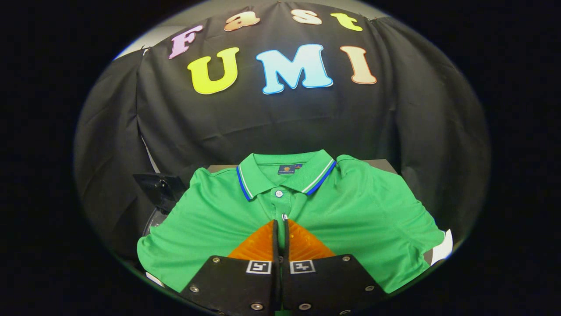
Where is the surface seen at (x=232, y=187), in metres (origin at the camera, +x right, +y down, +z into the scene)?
(-0.084, 0.042, 0.216)

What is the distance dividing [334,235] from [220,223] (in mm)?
135

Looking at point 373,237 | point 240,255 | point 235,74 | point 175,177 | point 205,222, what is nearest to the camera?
point 240,255

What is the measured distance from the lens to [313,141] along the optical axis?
75.3 cm

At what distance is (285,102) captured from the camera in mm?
657

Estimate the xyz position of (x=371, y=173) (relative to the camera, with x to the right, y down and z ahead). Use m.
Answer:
(0.132, 0.017, 0.189)

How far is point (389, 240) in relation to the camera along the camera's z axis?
0.327ft

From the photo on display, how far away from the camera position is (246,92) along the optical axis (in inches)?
25.12

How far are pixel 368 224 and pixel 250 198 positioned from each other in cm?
15.5

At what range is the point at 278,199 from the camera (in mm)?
181

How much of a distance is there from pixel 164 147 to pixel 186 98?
0.39m

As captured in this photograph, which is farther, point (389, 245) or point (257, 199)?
point (257, 199)

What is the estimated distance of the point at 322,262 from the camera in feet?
0.21

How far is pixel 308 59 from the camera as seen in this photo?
0.51 metres

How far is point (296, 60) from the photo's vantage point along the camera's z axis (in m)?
0.52

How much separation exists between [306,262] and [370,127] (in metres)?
0.81

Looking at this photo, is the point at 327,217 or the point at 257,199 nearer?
the point at 327,217
